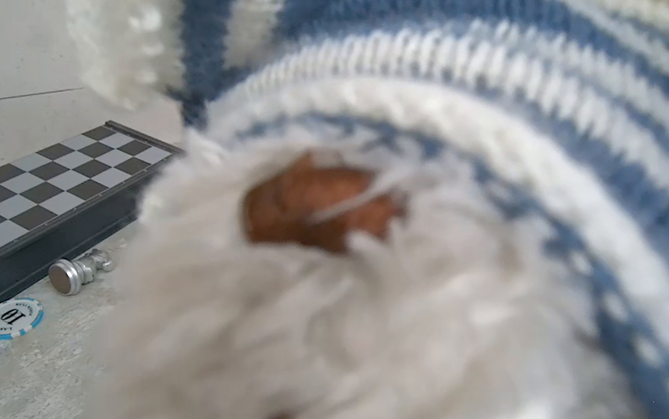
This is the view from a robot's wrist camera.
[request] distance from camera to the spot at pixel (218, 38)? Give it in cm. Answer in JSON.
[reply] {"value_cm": 6.8}
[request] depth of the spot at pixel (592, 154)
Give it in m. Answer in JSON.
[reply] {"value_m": 0.051}
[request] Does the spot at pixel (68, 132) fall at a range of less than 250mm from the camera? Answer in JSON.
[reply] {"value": false}
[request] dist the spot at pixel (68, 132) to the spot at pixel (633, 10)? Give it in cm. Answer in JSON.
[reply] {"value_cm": 63.4}
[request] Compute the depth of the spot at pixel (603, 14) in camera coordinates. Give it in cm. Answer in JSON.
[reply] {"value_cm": 6.5}
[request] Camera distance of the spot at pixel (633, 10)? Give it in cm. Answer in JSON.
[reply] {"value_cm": 6.7}
